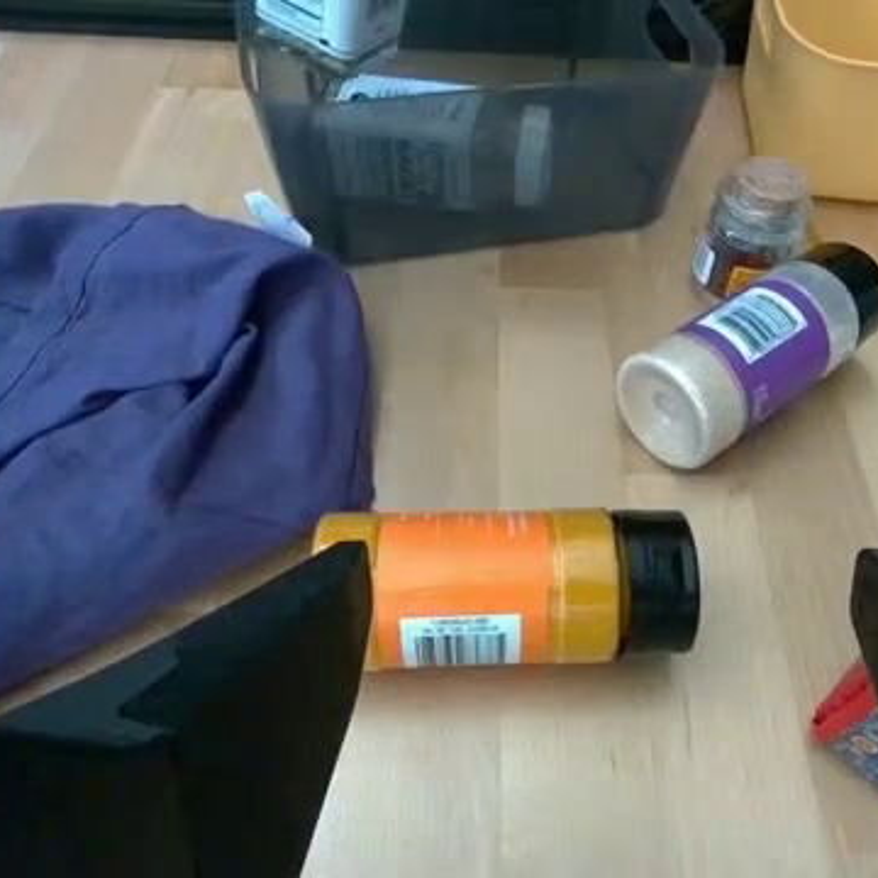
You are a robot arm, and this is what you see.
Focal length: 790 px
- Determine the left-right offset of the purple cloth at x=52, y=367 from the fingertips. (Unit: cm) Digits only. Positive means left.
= +18.7
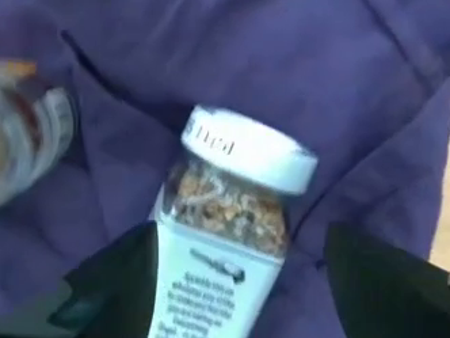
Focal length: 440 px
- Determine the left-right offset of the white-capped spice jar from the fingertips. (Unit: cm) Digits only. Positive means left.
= +0.6
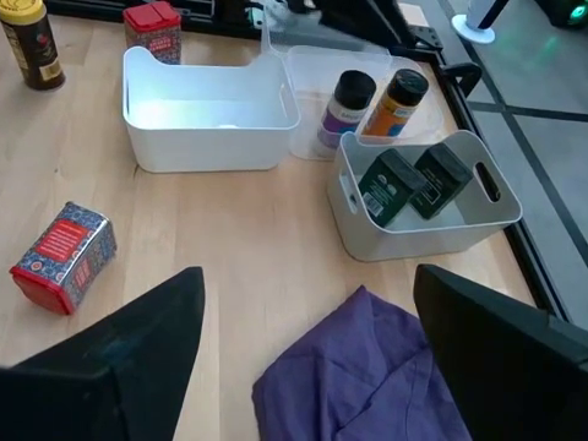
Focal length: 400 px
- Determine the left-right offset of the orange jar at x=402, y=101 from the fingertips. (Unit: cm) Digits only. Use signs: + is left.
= -15.6
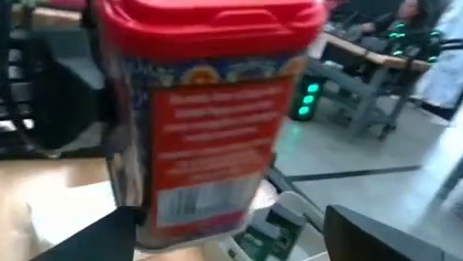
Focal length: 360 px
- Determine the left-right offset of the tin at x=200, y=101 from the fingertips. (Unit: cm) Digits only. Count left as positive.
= +0.8
